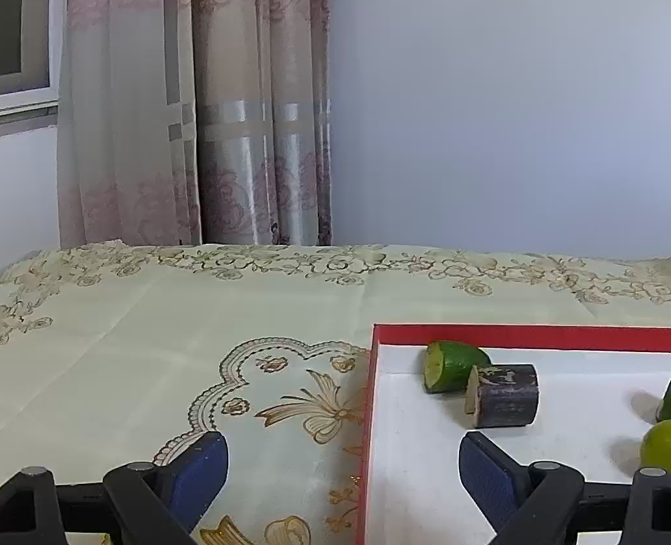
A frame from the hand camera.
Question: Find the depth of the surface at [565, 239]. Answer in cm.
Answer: 103.0

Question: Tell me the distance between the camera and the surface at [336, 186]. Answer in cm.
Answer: 129.5

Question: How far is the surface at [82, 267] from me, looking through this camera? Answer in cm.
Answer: 51.7

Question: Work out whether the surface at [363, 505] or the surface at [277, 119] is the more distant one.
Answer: surface at [277, 119]

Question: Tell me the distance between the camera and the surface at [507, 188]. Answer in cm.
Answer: 107.0

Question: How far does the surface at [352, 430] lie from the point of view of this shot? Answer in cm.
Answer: 25.7

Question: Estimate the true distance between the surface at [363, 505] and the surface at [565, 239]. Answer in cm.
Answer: 102.2

